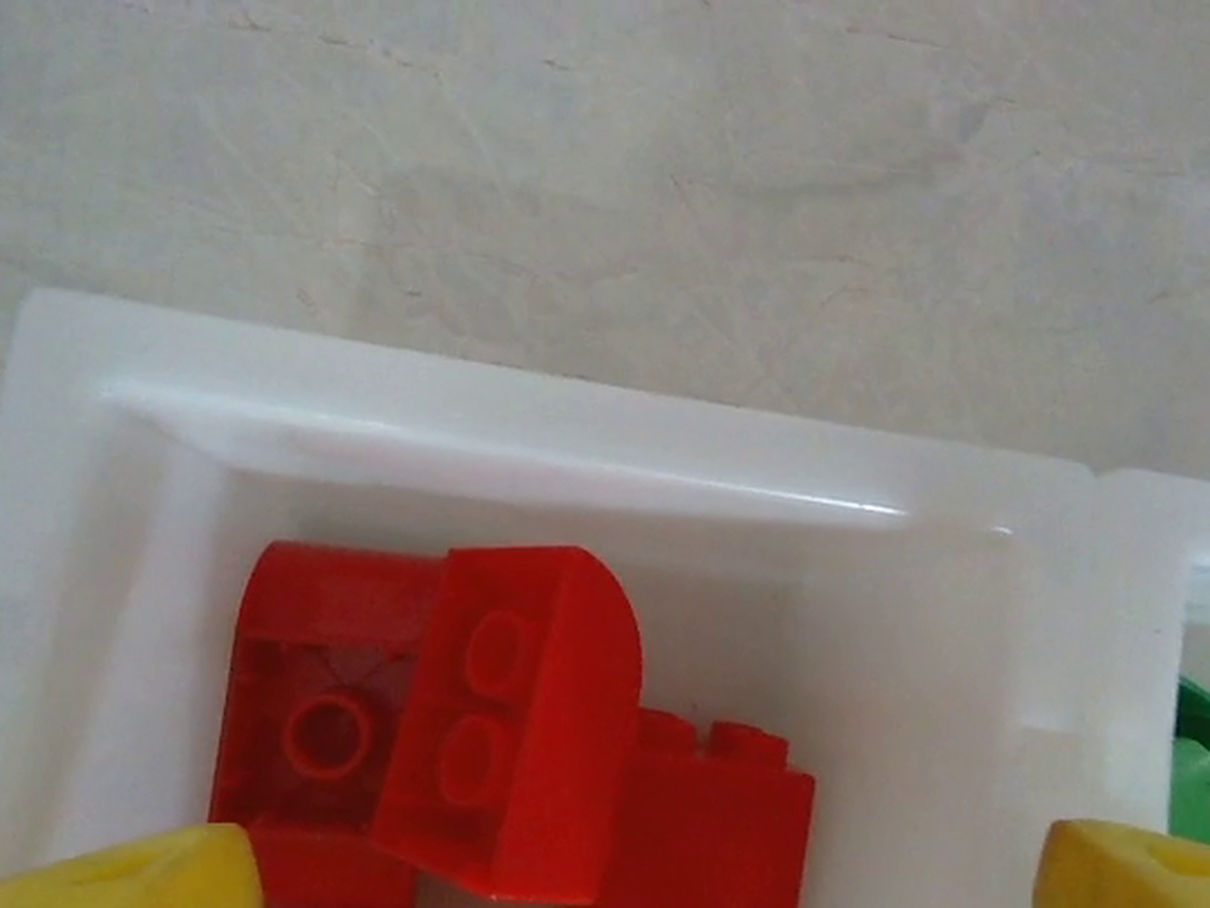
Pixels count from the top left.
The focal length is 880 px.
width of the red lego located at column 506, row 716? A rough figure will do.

about 3 cm

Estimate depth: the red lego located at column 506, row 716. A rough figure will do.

about 12 cm

